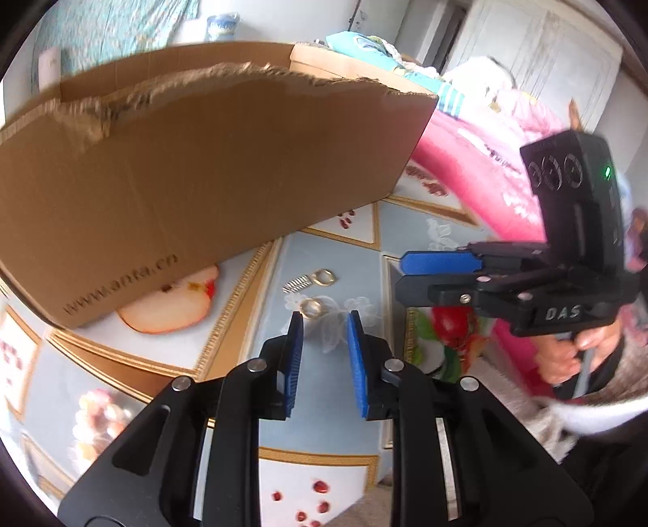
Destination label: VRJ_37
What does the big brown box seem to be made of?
Corrugated cardboard

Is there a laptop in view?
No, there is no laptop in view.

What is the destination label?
VRJ_37

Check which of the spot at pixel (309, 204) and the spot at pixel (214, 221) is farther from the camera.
The spot at pixel (309, 204), by depth.

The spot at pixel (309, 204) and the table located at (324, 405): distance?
They're about 0.123 m apart.

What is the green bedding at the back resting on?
The large bedding at the back is mostly pink, not green, and it seems to be on a bed.

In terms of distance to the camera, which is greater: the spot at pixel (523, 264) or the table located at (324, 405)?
The spot at pixel (523, 264) lies farther out.

